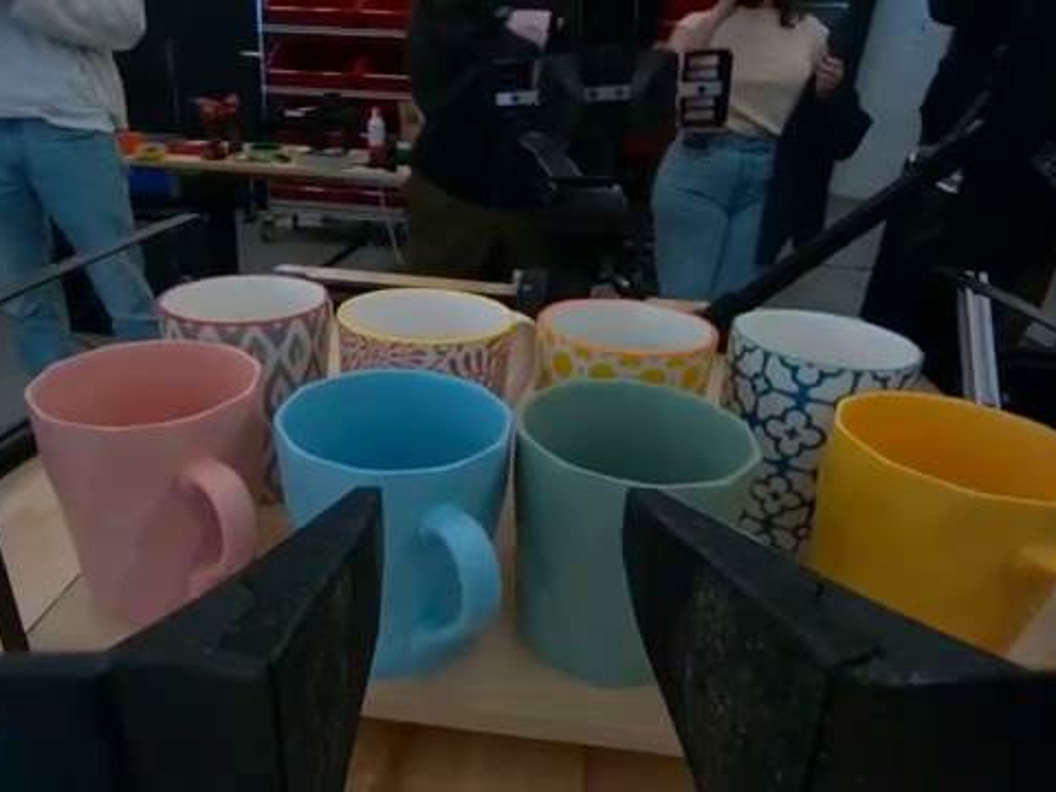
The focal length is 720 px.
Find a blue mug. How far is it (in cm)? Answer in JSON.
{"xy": [399, 430], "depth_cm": 30.9}
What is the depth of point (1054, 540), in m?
0.235
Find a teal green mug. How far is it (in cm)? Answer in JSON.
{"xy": [619, 436], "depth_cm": 31.2}
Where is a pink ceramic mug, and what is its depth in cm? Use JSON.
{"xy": [179, 471], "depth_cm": 26.8}
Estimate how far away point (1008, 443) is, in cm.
28.7
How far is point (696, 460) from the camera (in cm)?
29.6
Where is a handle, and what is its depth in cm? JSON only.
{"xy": [1050, 559], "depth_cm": 23.3}
